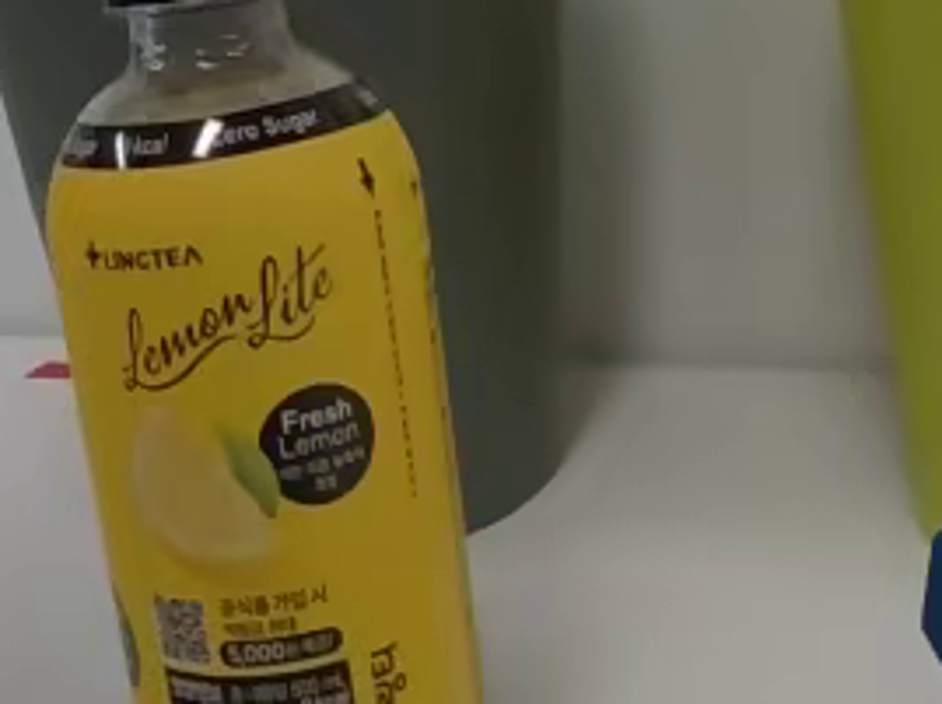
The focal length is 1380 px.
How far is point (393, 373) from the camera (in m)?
0.220
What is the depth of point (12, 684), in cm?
37.9
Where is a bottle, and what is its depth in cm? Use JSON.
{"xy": [243, 271], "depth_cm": 20.5}
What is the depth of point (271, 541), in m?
0.215
